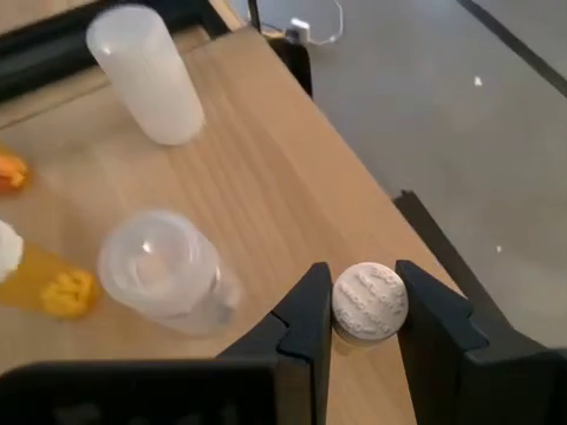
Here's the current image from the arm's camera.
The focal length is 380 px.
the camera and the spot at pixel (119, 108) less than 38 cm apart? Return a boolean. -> true
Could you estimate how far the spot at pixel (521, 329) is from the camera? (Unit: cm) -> It's 106.2 cm away.
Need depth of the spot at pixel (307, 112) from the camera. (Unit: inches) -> Around 8.5 in.
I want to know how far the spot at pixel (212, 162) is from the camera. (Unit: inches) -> I'd say 8.1 in.
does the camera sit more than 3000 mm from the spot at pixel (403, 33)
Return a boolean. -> false
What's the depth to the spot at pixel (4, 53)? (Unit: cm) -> Its depth is about 44.5 cm.
